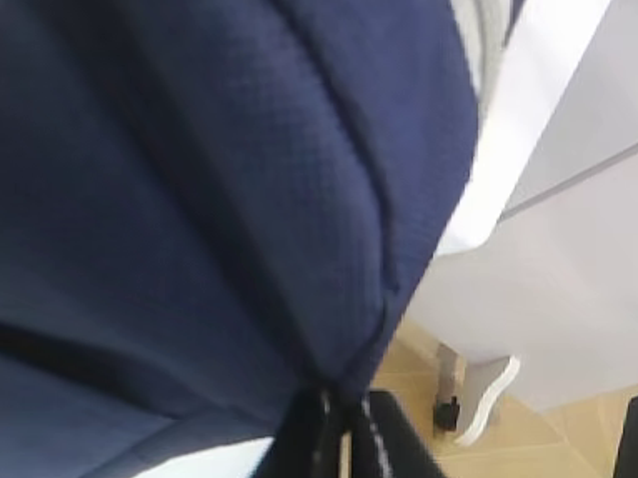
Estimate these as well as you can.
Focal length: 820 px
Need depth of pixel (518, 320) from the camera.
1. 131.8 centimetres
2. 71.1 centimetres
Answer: 1. 131.8 centimetres
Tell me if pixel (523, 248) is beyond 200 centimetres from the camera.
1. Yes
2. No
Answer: 2. No
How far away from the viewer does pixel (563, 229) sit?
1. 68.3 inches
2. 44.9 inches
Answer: 2. 44.9 inches
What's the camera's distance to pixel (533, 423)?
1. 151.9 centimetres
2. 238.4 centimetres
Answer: 1. 151.9 centimetres
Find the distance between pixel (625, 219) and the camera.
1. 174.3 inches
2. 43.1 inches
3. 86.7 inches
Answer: 2. 43.1 inches
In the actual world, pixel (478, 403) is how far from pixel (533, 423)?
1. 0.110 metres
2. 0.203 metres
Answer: 2. 0.203 metres
